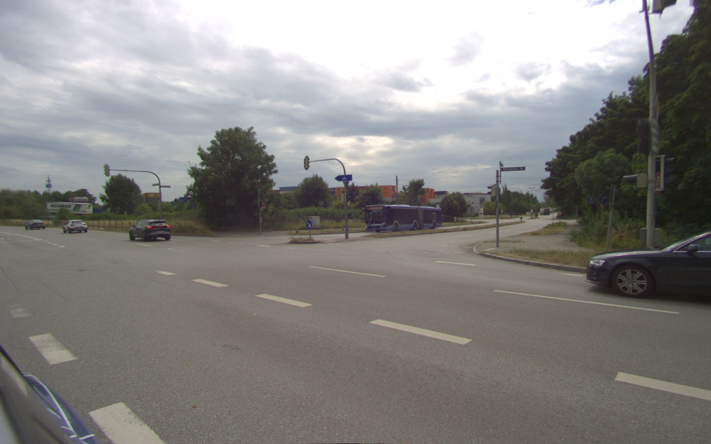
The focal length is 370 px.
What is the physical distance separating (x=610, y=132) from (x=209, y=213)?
37112mm

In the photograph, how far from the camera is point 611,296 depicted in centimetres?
710

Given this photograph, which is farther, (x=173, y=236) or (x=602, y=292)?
(x=173, y=236)

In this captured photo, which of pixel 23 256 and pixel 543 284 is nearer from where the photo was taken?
pixel 543 284

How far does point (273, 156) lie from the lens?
39834 mm

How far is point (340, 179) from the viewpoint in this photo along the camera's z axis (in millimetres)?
26081

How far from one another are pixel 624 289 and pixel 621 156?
72.8ft

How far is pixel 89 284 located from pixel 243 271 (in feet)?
11.9

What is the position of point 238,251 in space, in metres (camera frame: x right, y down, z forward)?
(-5.27, 1.42, 17.41)

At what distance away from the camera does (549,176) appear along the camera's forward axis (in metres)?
34.0

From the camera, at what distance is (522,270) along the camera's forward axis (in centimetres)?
1073

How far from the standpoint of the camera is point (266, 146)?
39.6 metres

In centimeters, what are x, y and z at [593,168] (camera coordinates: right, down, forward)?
(1698, -353, 2574)

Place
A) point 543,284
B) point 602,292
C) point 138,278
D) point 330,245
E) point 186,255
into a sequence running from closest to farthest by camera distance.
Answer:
1. point 602,292
2. point 543,284
3. point 138,278
4. point 186,255
5. point 330,245

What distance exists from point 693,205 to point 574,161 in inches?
593

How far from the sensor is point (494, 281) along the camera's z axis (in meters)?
8.62

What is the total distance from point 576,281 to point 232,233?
3103 cm

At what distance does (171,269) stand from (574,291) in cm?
1067

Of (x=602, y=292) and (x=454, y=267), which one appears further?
(x=454, y=267)

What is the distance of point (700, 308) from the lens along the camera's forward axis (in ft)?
19.9

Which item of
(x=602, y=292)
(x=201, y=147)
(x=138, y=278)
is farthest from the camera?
(x=201, y=147)

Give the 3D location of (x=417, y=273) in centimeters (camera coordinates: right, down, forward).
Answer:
(185, 139, 1005)

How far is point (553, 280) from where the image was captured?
9.08 m
